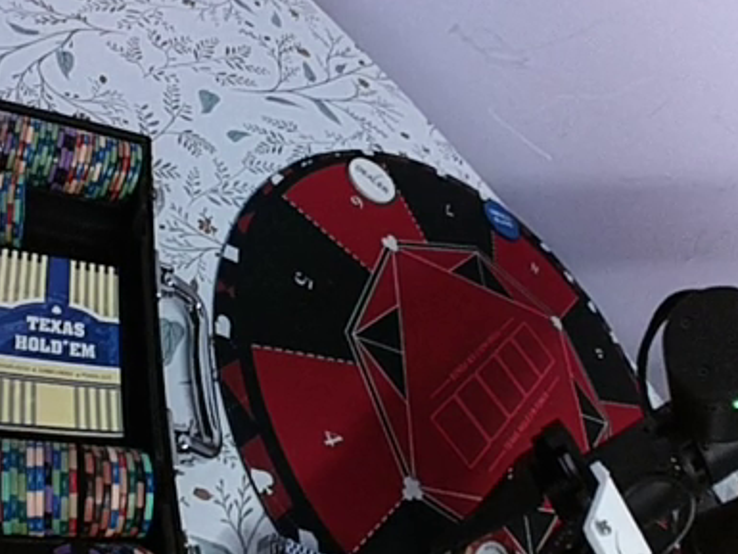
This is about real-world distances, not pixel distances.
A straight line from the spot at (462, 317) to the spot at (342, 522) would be 22.9 cm long.
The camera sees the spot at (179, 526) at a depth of 26.0 cm.
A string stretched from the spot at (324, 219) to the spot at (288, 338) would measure 12.2 cm.
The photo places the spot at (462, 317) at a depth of 52.8 cm.
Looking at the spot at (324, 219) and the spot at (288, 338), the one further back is the spot at (324, 219).
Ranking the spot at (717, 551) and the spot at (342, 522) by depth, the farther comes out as the spot at (717, 551).
